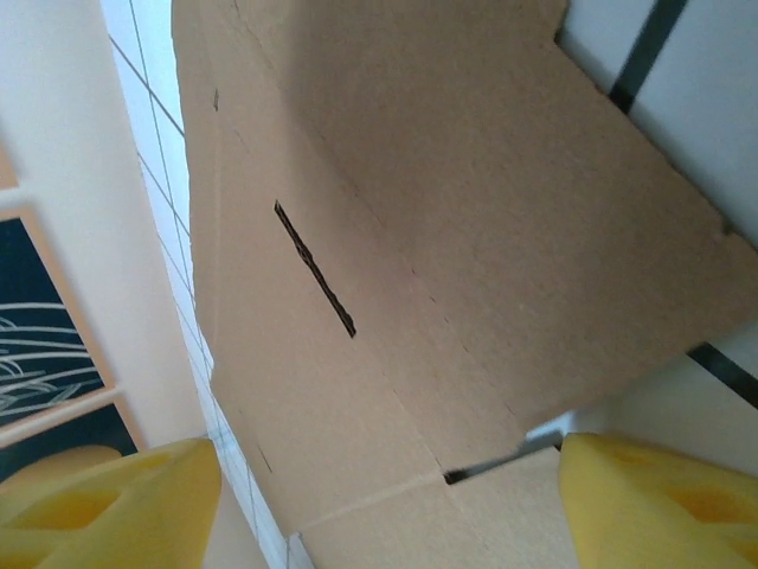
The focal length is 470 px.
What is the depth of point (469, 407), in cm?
12.4
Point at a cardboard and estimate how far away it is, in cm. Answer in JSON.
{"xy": [514, 254], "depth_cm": 9.3}
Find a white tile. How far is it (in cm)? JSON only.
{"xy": [135, 91], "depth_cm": 34.9}
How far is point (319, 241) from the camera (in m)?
0.166
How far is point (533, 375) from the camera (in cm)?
10.0
